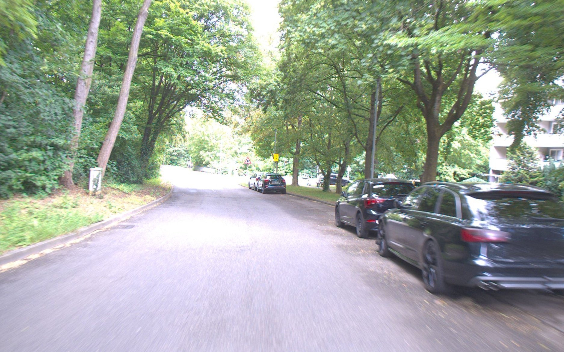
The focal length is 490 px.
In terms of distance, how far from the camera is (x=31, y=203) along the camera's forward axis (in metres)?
14.0

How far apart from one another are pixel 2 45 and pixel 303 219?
1032 centimetres

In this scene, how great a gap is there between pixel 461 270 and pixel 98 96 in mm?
21221

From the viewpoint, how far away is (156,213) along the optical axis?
1815 cm

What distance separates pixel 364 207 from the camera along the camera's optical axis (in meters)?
12.1

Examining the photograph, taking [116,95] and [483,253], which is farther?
[116,95]

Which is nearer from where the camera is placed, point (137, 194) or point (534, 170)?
point (137, 194)

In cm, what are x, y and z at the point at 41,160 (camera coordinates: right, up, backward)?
(-735, 45, -1498)

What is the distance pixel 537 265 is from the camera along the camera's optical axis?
552 cm

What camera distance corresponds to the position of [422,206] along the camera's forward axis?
7545 mm

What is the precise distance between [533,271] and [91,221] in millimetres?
10448

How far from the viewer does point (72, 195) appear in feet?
59.0

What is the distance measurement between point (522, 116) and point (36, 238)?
25639mm

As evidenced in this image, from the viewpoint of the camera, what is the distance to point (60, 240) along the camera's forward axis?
999 cm

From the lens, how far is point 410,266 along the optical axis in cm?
848

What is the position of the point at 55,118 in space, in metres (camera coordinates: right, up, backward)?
(-7.10, 1.72, -15.30)

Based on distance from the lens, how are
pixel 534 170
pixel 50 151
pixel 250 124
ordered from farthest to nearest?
pixel 250 124 → pixel 534 170 → pixel 50 151

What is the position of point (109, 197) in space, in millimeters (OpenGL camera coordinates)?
(-7060, -826, -20019)

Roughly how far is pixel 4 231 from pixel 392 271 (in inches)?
272

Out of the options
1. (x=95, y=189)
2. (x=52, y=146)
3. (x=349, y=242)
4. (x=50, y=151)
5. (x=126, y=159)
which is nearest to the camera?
(x=349, y=242)

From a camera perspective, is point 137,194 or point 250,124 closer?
point 137,194

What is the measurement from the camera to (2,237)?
28.0 feet

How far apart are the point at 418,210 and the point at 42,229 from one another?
23.8 ft
